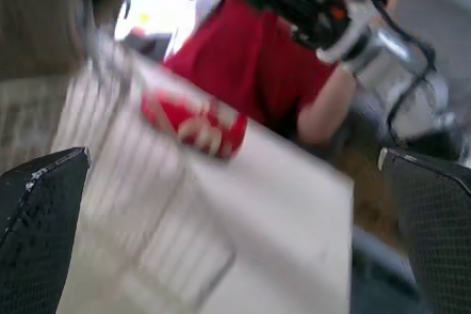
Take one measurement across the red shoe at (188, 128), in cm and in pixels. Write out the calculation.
Actual size: about 5.7 cm
Opposite edges: (183, 143), (197, 106)
Apparent size = sqrt((197 - 183)^2 + (143 - 106)^2) = 40 px
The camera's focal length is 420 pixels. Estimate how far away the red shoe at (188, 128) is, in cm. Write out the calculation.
Distance from the camera = focal length * actual size / apparent size = 420 * 5.7 / 40 = 59.9 cm
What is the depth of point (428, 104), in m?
0.415
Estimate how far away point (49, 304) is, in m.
0.075
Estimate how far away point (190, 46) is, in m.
1.016
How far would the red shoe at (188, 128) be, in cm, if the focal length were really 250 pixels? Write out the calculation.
Distance from the camera = focal length * actual size / apparent size = 250 * 5.7 / 40 = 35.6 cm
